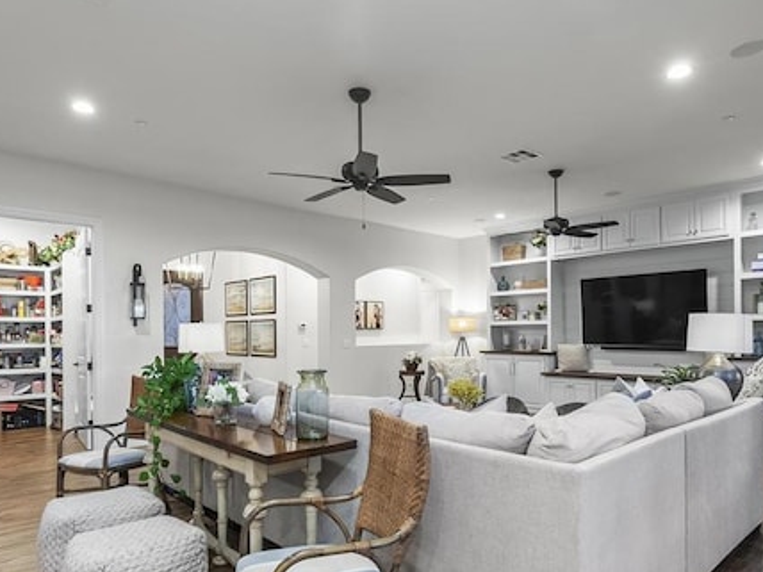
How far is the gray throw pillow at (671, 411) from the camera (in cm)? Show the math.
Edges: (643, 416), (702, 398)
Real size ≈ 27.2 cm
Size in pixels = √((702 − 643)² + (416 − 398)²) = 62 px
Focal length ≈ 570 px
Depth = focal length × real size ÷ size in pixels = 570 × 27.2 ÷ 62 = 250.1 cm
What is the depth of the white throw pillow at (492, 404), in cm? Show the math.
Edges: (474, 408), (507, 408)
Real size ≈ 15.2 cm
Size in pixels = 507 − 474 = 33 px
Depth = focal length × real size ÷ size in pixels = 570 × 15.2 ÷ 33 = 262.5 cm
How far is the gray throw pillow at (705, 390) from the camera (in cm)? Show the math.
Edges: (673, 387), (733, 403)
Real size ≈ 33.0 cm
Size in pixels = √((733 − 673)² + (403 − 387)²) = 62 px
Depth = focal length × real size ÷ size in pixels = 570 × 33.0 ÷ 62 = 303.4 cm
